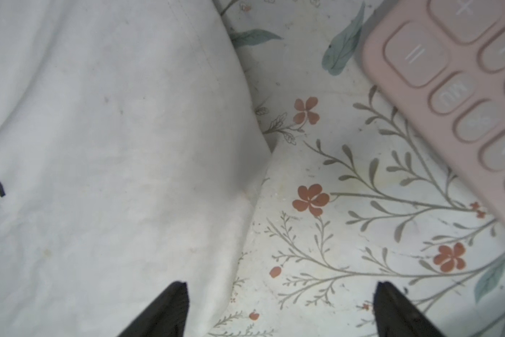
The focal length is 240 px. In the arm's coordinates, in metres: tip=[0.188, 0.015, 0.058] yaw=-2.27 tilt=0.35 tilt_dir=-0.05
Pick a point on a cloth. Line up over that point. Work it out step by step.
Cloth: pixel (98, 84)
Spot straight below the gripper: (298, 231)
Error right in the picture ≈ -0.121 m
Error up in the picture ≈ 0.080 m
Picture right, in the arm's axes = (cos(yaw), sin(yaw)) = (cos(-2.27), sin(-2.27)) = (-0.644, -0.765)
Picture up, in the arm's axes = (-sin(yaw), cos(yaw)) = (0.765, -0.644)
Move = error right · picture right + error up · picture up = -0.121 · (-0.644, -0.765) + 0.080 · (0.765, -0.644) = (0.139, 0.041) m
New position = tip + move = (0.188, 0.015) + (0.139, 0.041) = (0.327, 0.056) m
Distance to move = √(0.139² + 0.041²) = 0.145 m
Lined up before the move (within 0.02 m)? 0.145 ≥ 0.02, so no
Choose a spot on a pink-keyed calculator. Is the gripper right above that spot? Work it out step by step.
Pink-keyed calculator: pixel (501, 54)
Spot straight below the gripper: (298, 231)
Error right in the picture ≈ 0.080 m
Error up in the picture ≈ 0.085 m
Picture right, in the arm's axes = (cos(yaw), sin(yaw)) = (cos(-2.27), sin(-2.27)) = (-0.644, -0.765)
Picture up, in the arm's axes = (-sin(yaw), cos(yaw)) = (0.765, -0.644)
Move = error right · picture right + error up · picture up = 0.080 · (-0.644, -0.765) + 0.085 · (0.765, -0.644) = (0.014, -0.116) m
New position = tip + move = (0.188, 0.015) + (0.014, -0.116) = (0.202, -0.101) m
Distance to move = √(0.014² + (-0.116)²) = 0.117 m
Lined up (within 0.02 m)? 0.117 ≥ 0.02, so no
